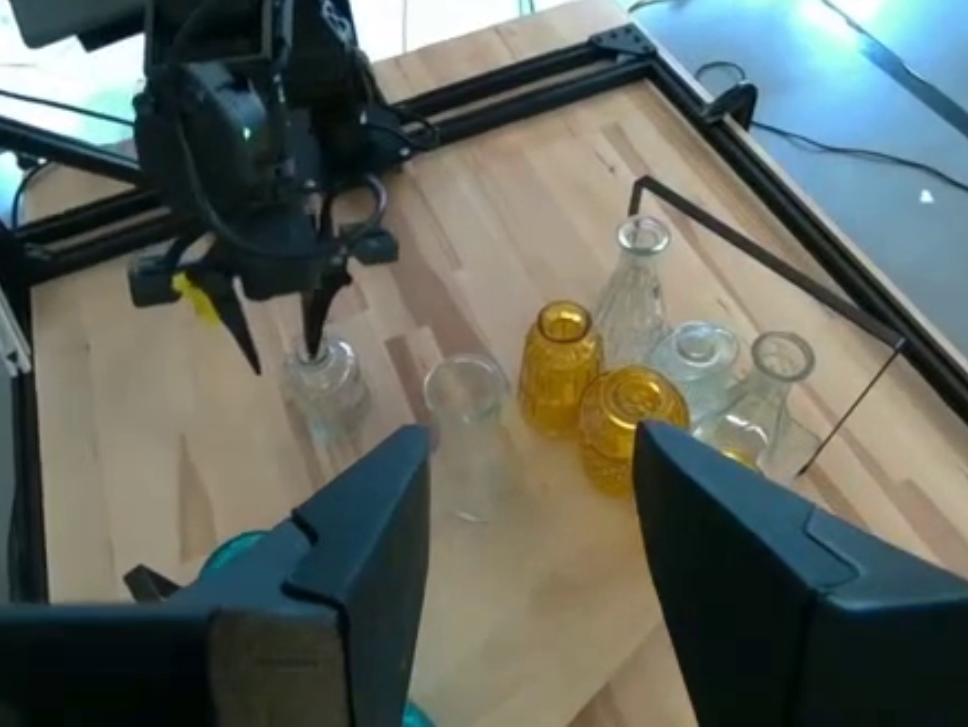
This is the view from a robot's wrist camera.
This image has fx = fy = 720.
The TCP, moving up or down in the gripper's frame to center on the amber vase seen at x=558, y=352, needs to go 12.7 centimeters down.
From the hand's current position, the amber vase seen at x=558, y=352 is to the right.
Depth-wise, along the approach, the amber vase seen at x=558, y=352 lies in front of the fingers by 34.8 centimeters.
